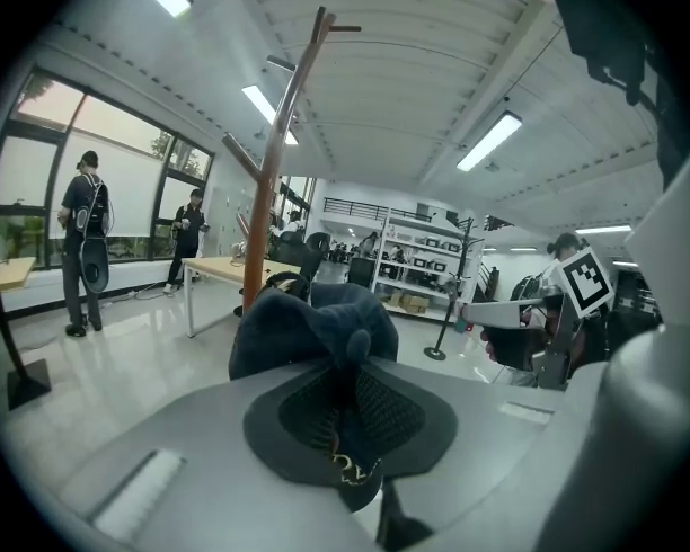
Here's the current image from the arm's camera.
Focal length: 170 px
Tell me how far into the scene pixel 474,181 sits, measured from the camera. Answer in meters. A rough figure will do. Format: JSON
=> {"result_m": 2.52}
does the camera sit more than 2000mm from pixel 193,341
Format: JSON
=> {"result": false}
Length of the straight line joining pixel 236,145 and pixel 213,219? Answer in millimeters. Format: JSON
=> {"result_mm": 3353}
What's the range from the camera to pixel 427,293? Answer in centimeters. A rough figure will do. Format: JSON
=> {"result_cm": 291}
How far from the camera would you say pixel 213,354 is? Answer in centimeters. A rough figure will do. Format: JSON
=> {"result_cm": 116}
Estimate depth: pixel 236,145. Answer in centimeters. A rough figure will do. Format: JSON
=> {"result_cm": 20}
